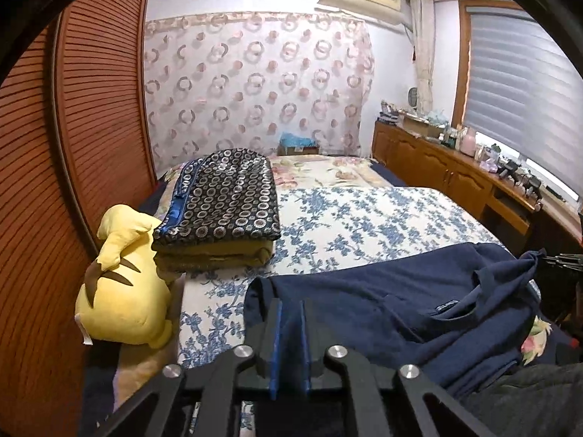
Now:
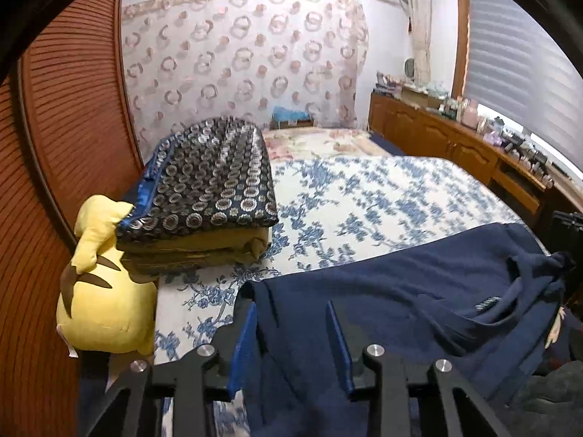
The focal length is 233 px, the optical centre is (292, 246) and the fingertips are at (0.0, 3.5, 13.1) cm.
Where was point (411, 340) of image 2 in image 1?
[377, 328]
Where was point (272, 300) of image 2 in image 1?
[275, 290]
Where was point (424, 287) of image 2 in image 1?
[391, 291]
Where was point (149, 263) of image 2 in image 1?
[178, 262]
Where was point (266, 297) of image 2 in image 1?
[271, 288]
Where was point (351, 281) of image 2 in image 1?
[332, 283]
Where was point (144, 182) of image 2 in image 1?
[175, 198]
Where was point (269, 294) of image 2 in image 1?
[272, 286]
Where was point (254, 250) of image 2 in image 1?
[261, 257]
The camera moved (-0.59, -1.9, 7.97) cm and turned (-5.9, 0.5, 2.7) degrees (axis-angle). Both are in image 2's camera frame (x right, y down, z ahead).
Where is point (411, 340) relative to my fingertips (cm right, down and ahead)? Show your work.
Same point in image 1: (377, 328)
Lens distortion: too large to triangulate
Estimated depth ≈ 16.9 cm
Right of the camera ≈ 10.2 cm
Down from the camera ≈ 8.0 cm
Offset = (right, down, depth) − fingertips = (10.2, 8.0, 16.9) − (0.0, 3.5, 13.1) = (10.2, 4.5, 3.8) cm
Would closing now pinch that exact spot? no
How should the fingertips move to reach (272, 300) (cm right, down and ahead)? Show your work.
Same point in image 1: (275, 290)
Lens distortion: small
Corrected for the turn = (275, 290) rotated by (5.9, -0.5, -2.7) degrees = (275, 266)
Disparity in y = 266 − 300 = -34 px
Pixels from centre = 266 − 246 = 20 px
Depth = (focal length × move down − pixels from centre × move ahead) / disparity = (233 × (-1.9) − 20 × 7.97) / (-34) = (-442.7 − 159.4) / (-34) = -602.1 / (-34) = 17.7 cm
Right of the camera = (x − centre x) × depth / focal length = (272 − 292) × 17.7 / 233 = -1.5 cm
Down from the camera = (y − centre y) × depth / focal length = (300 − 246) × 17.7 / 233 = 4.1 cm
Offset = (right, down, depth) − fingertips = (-1.5, 4.1, 17.7) − (0.0, 3.5, 13.1) = (-1.5, 0.6, 4.6) cm
Would closing now pinch that exact spot? no
